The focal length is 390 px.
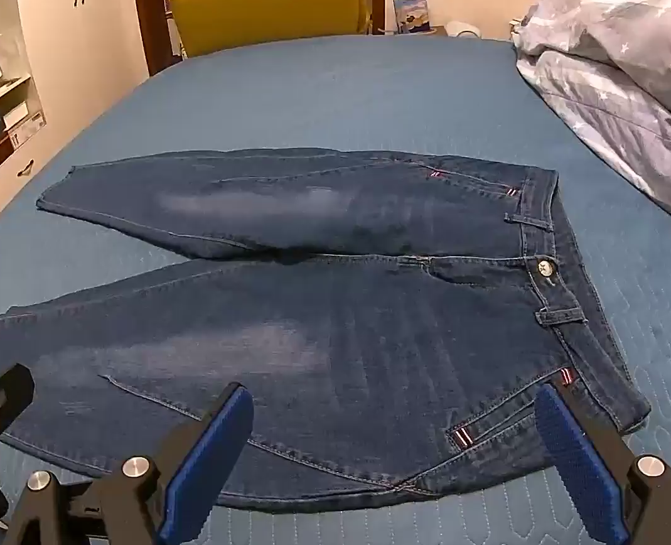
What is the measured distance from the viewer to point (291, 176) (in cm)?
54.9

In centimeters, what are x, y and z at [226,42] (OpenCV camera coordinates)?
(-53.7, -104.6, 149.9)

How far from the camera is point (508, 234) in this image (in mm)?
397

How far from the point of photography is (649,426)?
232 mm

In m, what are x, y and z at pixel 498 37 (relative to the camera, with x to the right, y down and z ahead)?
(0.927, -1.448, 1.877)

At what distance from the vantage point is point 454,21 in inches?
72.99

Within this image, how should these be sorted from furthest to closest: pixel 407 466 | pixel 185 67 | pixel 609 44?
1. pixel 185 67
2. pixel 609 44
3. pixel 407 466

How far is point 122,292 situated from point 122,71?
243.7cm

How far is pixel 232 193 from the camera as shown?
1.773ft

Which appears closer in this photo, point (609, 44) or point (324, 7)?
point (609, 44)

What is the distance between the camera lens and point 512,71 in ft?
3.199

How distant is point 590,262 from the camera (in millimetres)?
380

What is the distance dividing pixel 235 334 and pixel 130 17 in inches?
107.27

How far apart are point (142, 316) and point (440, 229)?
0.342 meters

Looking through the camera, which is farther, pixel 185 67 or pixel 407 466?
pixel 185 67

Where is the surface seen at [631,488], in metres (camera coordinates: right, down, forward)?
(0.063, 0.048, 0.056)

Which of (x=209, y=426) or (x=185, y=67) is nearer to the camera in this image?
(x=209, y=426)

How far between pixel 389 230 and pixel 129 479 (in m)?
0.364

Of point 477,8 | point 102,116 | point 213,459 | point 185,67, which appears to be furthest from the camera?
point 477,8

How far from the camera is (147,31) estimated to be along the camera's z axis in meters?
2.053

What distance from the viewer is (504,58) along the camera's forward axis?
1119mm

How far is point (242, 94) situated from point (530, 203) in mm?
780

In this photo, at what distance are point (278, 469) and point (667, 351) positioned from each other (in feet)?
1.277
